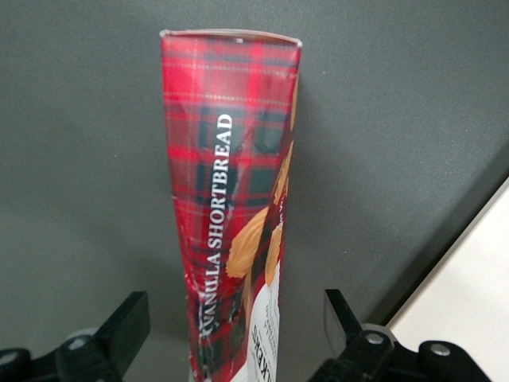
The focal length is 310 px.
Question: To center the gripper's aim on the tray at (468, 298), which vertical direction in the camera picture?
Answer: down

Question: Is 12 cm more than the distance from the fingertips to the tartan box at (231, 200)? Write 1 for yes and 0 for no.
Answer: 1

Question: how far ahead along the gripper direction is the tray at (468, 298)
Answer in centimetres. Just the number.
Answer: 4.6

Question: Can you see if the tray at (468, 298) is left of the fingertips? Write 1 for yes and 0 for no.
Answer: 0

